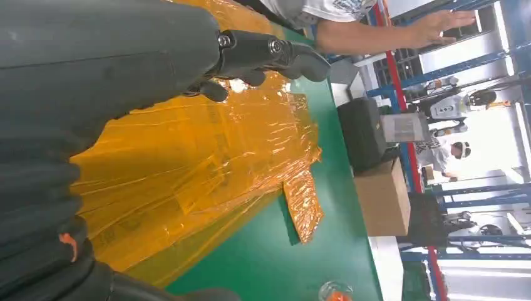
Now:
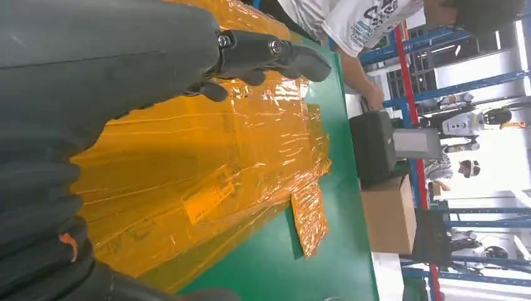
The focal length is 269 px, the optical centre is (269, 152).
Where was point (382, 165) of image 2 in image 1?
[373, 152]
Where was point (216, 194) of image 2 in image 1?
[206, 184]
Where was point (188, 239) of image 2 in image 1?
[182, 228]
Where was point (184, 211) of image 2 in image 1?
[175, 200]
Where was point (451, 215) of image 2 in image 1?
[445, 197]
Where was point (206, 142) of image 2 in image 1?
[193, 132]
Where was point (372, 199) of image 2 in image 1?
[365, 185]
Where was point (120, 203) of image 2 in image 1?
[110, 194]
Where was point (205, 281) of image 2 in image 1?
[202, 269]
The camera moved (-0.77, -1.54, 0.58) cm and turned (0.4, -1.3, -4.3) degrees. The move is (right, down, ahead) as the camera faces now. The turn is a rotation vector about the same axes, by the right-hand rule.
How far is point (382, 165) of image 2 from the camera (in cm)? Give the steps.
In image 1: (373, 152)
Lens distortion: small
With the camera's turn undone = (373, 152) rotated by (-0.4, 1.3, 4.3) degrees = (380, 162)
Shift in y = 162 − 165 = -3 px, too small to triangulate
Estimated depth ≈ 87.2 cm
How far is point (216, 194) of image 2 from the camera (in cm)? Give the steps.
In image 1: (206, 184)
Lens distortion: small
With the camera's turn undone = (206, 184) rotated by (-0.4, 1.3, 4.3) degrees = (210, 181)
Shift in y = 181 − 194 = -13 px
Pixels from centre = 181 − 152 = 29 px
Depth = (focal length × move down − pixels from centre × move ahead) ÷ shift = (269 × (-1.54) − 29 × 0.58) ÷ (-13) = (-414.26 − 16.82) ÷ (-13) = -431.08 ÷ (-13) = 33.2 cm
